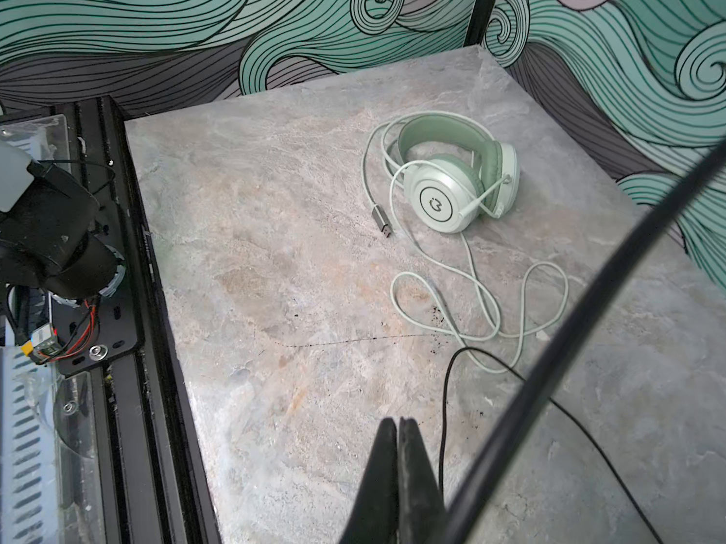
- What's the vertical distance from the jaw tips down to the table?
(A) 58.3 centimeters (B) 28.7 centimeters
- (B)
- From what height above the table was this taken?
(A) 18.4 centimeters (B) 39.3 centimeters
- (B)
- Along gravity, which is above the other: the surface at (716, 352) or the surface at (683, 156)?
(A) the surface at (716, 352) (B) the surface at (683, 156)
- (B)
